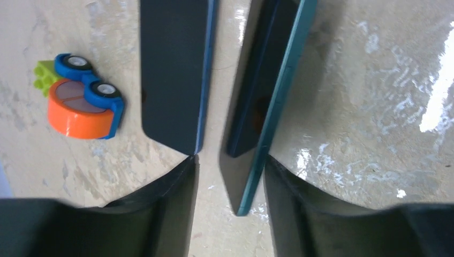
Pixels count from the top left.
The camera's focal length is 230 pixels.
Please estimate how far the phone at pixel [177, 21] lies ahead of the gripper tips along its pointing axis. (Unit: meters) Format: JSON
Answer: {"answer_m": 0.099}
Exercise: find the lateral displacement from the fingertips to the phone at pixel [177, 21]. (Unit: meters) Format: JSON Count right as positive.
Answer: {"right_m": -0.039}
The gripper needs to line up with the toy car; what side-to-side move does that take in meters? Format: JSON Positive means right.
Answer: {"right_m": -0.133}
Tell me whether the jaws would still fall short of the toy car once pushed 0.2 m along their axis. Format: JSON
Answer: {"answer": false}
